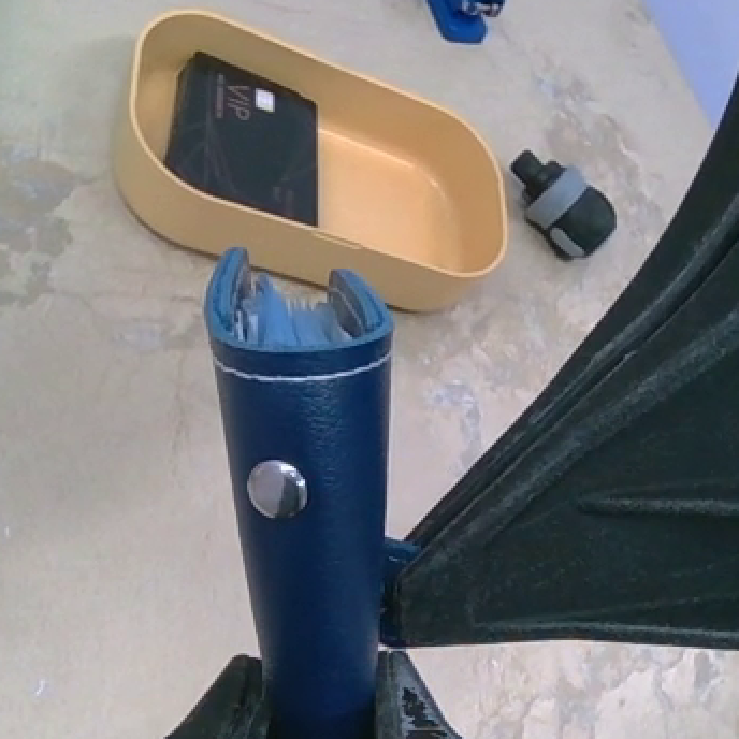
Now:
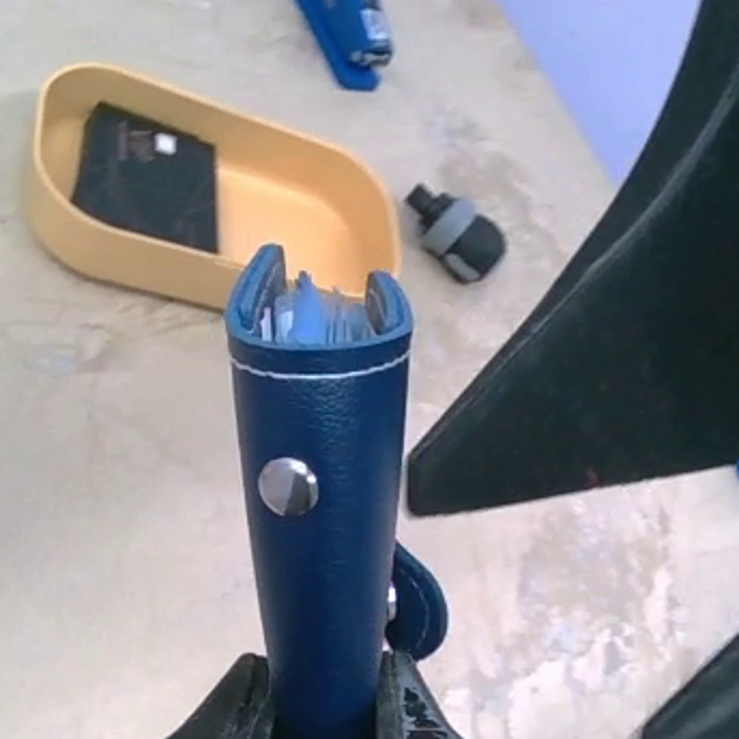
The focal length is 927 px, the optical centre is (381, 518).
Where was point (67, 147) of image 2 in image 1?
[161, 101]
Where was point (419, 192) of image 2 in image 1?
[526, 159]
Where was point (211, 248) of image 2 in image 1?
[309, 217]
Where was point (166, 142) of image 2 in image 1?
[265, 99]
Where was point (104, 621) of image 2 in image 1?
[186, 620]
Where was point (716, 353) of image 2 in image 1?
moved
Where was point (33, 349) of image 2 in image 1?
[120, 322]
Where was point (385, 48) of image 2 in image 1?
out of view
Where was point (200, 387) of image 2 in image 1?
hidden
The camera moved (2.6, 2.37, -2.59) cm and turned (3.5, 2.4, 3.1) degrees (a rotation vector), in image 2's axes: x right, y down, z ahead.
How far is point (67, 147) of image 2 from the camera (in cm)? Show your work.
Match in image 1: (161, 101)
Lens distortion: small
Without the rotation = (161, 101) rotated by (-3.5, -2.4, -3.1) degrees = (105, 176)
Shift in x = 105 - 67 = 38 px
Pixels from centre = 105 - 381 = -276 px
Depth = (focal length × move right - pixels from centre × move ahead) / shift = (927 × 2.6 - (-276) × (-2.59)) / 38 = (2410.2 - 714.84) / 38 = 1695.36 / 38 = 44.6 cm
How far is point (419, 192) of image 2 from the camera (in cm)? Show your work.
Match in image 1: (526, 159)
Lens distortion: small
Without the rotation = (526, 159) rotated by (-3.5, -2.4, -3.1) degrees = (466, 218)
Shift in x = 466 - 419 = 47 px
Pixels from centre = 466 - 381 = 85 px
Depth = (focal length × move right - pixels from centre × move ahead) / shift = (927 × 2.6 - 85 × (-2.59)) / 47 = (2410.2 - (-220.15)) / 47 = 2630.35 / 47 = 56.0 cm
